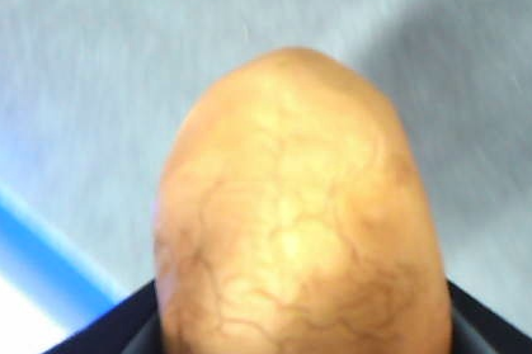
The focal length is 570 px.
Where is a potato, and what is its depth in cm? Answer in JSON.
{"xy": [300, 282], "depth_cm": 8.1}
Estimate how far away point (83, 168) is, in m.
0.208
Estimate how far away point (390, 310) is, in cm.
8.5
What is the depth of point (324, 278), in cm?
8.1
